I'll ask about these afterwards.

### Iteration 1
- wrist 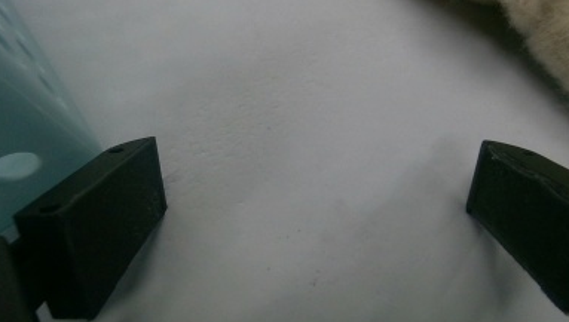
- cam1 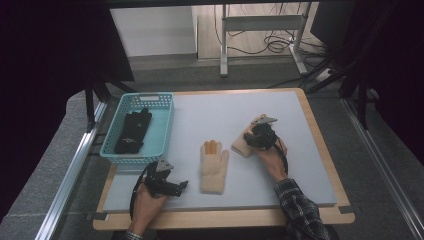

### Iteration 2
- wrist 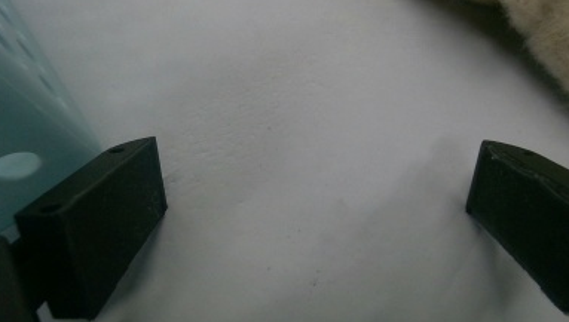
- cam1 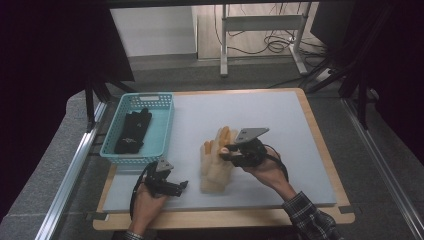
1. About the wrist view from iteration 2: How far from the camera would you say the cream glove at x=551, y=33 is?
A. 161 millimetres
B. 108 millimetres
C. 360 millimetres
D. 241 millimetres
B
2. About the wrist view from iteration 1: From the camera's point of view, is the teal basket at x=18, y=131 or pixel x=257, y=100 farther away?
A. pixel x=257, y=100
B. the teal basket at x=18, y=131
A
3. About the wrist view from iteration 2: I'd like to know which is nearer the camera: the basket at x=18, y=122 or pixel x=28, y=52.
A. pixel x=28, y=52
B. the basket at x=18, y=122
B
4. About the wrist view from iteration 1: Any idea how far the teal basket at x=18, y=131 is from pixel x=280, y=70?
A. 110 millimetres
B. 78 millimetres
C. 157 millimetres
B
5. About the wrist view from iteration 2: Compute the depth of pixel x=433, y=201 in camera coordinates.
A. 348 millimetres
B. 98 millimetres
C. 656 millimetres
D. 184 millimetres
B
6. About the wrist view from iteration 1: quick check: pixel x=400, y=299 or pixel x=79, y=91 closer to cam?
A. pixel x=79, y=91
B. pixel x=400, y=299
B
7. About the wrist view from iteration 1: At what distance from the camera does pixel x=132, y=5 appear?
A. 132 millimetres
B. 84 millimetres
A
